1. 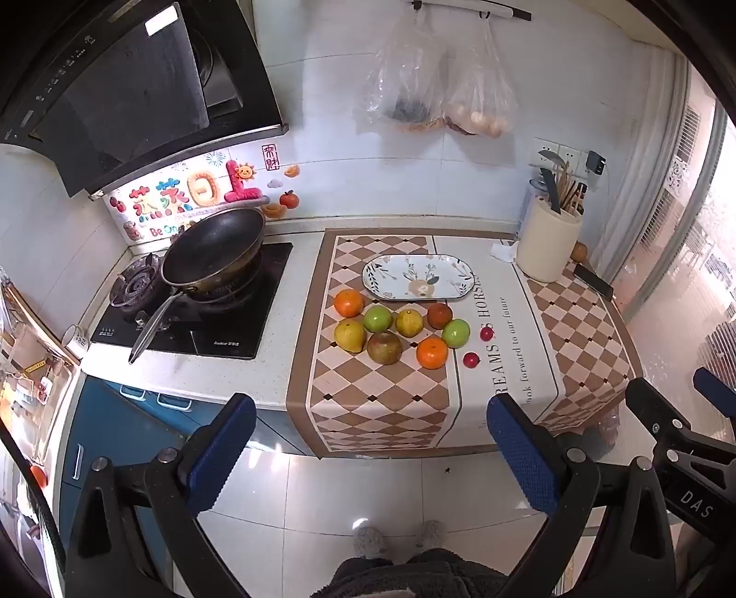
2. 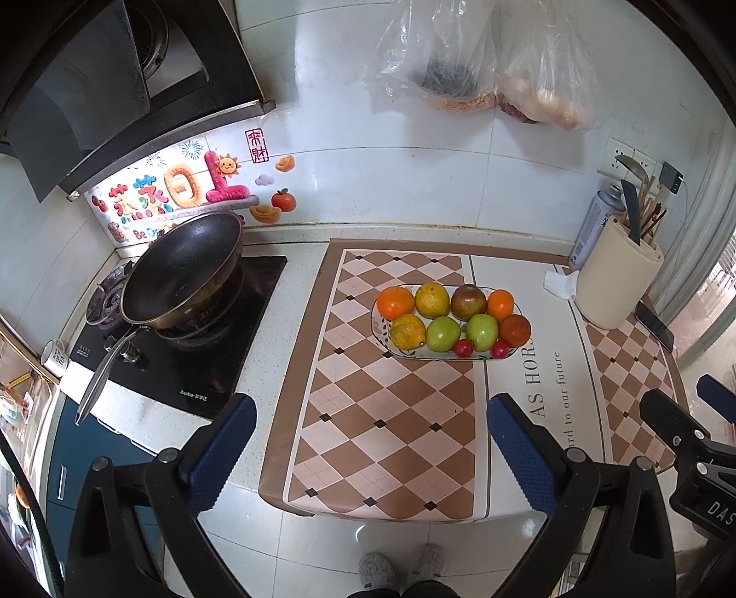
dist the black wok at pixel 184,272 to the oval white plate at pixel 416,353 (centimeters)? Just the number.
52.9
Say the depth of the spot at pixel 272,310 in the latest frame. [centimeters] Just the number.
53.5
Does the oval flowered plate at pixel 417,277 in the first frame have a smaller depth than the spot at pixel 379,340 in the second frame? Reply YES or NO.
NO
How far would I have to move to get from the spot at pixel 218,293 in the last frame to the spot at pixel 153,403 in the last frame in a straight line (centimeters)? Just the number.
26.8
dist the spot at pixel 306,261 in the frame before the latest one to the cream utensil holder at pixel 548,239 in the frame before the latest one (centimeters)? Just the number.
64.0
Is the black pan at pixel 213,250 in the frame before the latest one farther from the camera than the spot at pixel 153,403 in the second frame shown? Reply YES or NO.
YES
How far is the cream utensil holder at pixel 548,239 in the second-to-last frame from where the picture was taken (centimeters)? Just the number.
58.4
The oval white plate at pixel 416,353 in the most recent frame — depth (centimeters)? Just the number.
44.3
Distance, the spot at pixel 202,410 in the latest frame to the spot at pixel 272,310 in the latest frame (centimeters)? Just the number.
23.7
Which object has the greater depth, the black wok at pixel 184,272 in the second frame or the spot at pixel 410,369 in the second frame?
black wok at pixel 184,272 in the second frame
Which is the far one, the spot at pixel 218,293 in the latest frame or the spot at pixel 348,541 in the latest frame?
spot at pixel 348,541 in the latest frame
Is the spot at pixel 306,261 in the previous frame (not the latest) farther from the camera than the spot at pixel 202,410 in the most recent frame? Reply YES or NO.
YES
